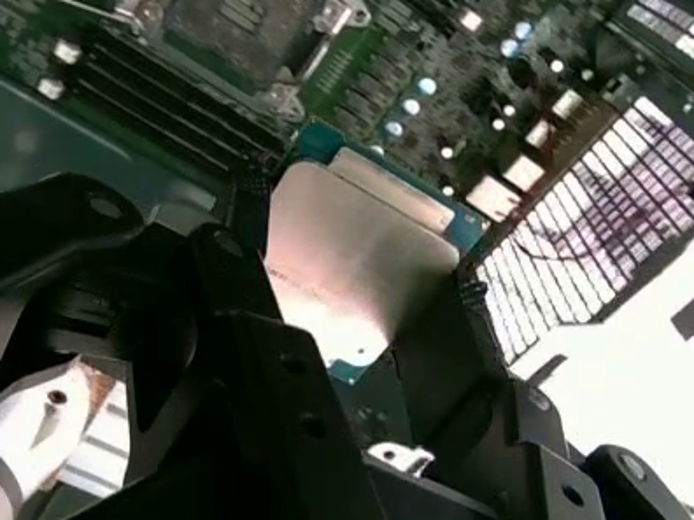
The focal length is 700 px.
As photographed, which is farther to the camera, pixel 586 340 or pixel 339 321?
pixel 586 340

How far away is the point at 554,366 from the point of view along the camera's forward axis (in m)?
0.271

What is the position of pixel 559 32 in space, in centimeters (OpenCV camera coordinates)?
(9.9, -10.6, 33.8)

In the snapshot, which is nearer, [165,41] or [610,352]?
[610,352]

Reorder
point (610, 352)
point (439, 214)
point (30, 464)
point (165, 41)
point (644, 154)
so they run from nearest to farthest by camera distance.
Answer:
1. point (439, 214)
2. point (610, 352)
3. point (644, 154)
4. point (165, 41)
5. point (30, 464)

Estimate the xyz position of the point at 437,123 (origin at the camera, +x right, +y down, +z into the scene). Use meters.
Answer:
(0.045, -0.068, 0.360)

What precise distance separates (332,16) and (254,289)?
256 mm

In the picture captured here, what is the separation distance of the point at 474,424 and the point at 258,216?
2.08 inches

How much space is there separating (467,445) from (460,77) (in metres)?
0.259

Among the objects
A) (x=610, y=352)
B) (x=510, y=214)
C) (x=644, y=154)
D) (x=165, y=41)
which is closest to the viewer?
(x=610, y=352)

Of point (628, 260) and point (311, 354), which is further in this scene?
point (628, 260)

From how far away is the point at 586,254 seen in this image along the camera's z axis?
0.923 feet

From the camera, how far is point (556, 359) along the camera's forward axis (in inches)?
10.60

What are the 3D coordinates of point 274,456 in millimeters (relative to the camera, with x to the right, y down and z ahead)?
(-8, 20, 71)

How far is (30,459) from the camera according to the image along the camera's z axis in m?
0.400

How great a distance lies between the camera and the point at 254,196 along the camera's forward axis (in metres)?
0.130

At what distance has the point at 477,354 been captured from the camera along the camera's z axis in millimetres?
131

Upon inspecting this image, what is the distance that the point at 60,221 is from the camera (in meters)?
0.096

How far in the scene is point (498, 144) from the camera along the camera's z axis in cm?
36.0

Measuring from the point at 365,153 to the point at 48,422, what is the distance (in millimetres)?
371

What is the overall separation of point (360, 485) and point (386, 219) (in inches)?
3.02

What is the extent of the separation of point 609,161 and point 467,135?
0.254 feet

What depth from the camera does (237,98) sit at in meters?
0.348
